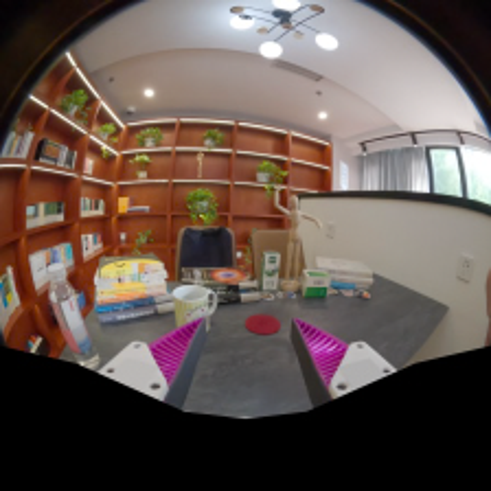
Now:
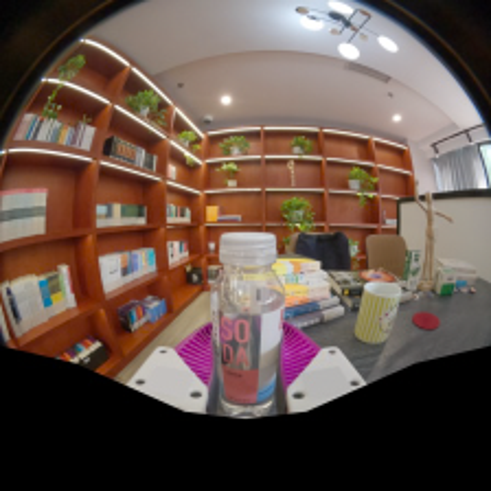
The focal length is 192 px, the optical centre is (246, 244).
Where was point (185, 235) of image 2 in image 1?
[99, 227]
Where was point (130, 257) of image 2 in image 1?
[52, 253]
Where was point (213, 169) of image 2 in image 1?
[127, 161]
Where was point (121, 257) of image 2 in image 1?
[45, 254]
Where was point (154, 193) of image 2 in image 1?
[71, 189]
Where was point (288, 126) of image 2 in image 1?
[203, 118]
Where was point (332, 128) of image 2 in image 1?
[248, 121]
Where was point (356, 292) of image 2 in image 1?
hidden
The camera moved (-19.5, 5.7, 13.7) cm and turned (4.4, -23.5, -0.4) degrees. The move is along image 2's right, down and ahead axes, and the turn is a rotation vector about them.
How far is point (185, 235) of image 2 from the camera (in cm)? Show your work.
In image 1: (99, 227)
Lens distortion: too large to triangulate
Estimated depth ≈ 255.2 cm
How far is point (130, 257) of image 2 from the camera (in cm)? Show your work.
In image 1: (52, 253)
Lens distortion: too large to triangulate
Estimated depth ≈ 133.9 cm
